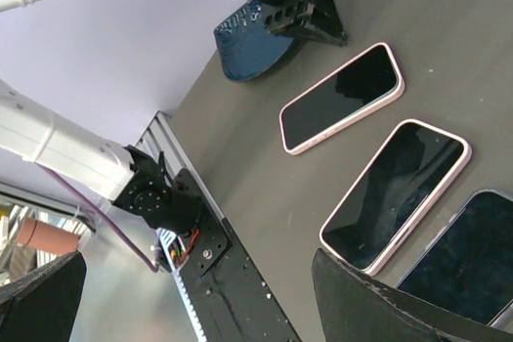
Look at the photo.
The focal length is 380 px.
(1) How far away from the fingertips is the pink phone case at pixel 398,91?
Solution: 34.4cm
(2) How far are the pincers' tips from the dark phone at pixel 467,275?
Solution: 25.9cm
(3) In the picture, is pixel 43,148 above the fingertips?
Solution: yes
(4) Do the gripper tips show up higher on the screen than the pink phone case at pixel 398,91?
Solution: no
